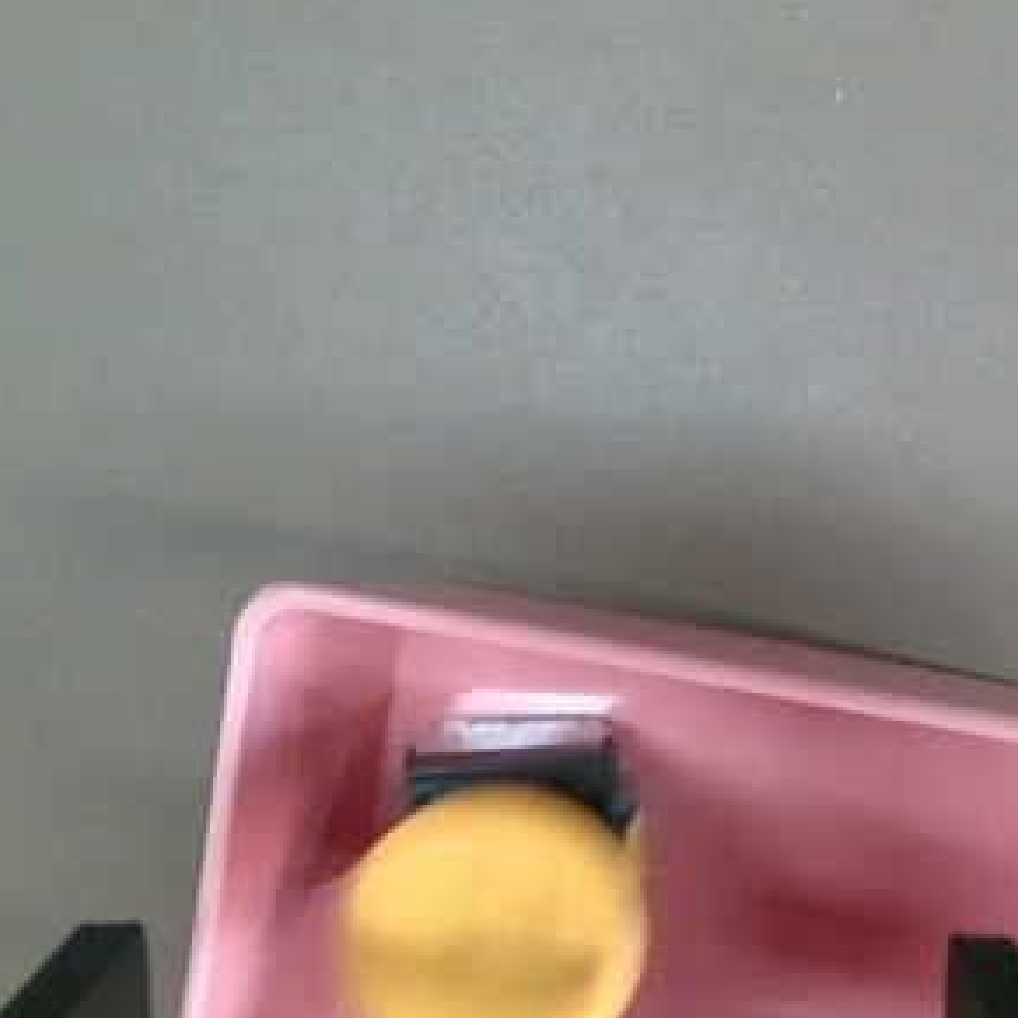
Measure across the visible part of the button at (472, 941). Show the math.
Physical span ~ 4.2 cm
Edge pixels: (334, 941), (648, 941)
Span in pixels = 648 - 334 = 314 px
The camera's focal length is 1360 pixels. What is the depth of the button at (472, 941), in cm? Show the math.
Distance = focal length * physical span / span in pixels = 1360 * 4.2 / 314 = 18.2 cm
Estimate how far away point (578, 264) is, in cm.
25.0
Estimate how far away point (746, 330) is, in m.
0.249
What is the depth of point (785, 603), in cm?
25.2
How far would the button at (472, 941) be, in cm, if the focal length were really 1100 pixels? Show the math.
Distance = focal length * physical span / span in pixels = 1100 * 4.2 / 314 = 14.7 cm
